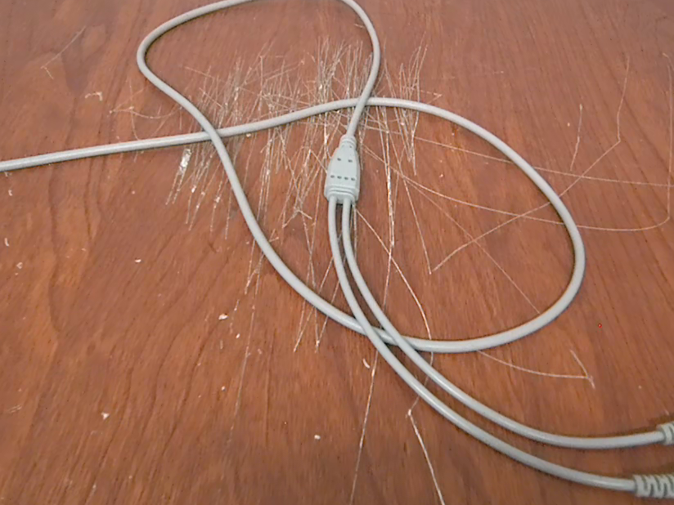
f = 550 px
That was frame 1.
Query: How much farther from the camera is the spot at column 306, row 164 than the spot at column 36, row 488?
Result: roughly 8 centimeters
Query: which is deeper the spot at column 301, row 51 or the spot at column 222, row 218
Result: the spot at column 301, row 51
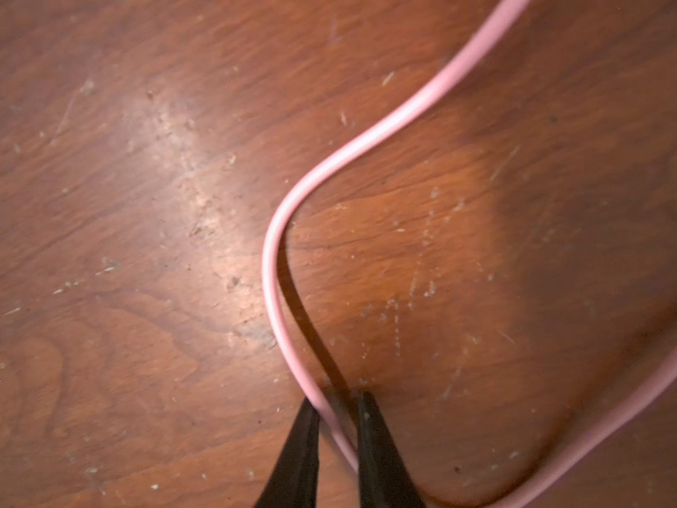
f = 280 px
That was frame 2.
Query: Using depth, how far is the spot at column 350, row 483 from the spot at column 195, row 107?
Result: roughly 13 centimeters
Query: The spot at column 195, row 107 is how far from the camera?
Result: roughly 8 centimeters
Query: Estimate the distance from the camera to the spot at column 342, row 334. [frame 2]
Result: roughly 9 centimeters
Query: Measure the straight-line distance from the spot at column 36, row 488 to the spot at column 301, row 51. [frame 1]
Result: roughly 23 centimeters
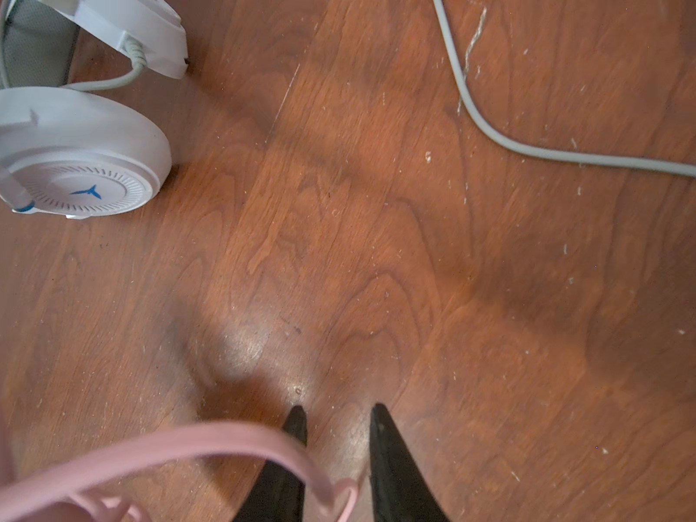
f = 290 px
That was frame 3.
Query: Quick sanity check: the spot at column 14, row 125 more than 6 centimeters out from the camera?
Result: yes
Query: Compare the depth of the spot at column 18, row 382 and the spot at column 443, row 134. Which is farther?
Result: the spot at column 18, row 382
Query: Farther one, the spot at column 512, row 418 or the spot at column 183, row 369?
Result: the spot at column 183, row 369
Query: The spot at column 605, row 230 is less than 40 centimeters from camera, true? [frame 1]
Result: yes
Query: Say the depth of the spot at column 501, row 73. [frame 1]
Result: roughly 30 centimeters
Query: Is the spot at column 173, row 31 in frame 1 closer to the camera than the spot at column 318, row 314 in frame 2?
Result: no
